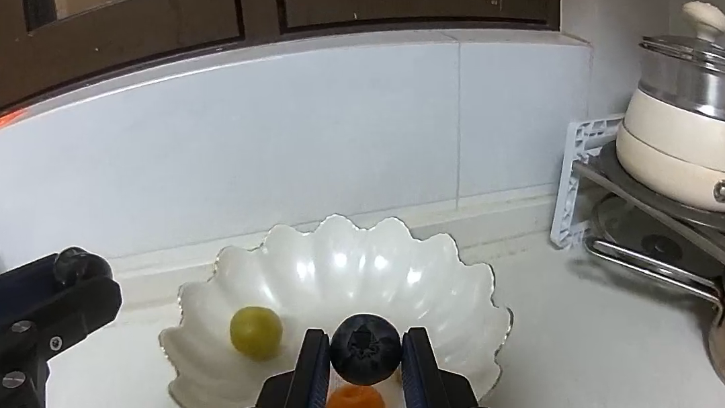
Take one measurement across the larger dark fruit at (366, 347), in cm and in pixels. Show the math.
Actual size ≈ 2.2 cm
Edge pixels: (366, 314), (366, 385)
Apparent size = 385 − 314 = 71 px
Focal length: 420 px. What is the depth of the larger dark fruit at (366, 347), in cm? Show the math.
Distance = focal length × actual size ÷ apparent size = 420 × 2.2 ÷ 71 = 13.0 cm
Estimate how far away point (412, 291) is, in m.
0.407
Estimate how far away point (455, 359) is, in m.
0.328
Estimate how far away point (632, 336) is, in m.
0.350
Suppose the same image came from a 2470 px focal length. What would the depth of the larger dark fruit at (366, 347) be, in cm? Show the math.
Distance = focal length × actual size ÷ apparent size = 2470 × 2.2 ÷ 71 = 76.5 cm
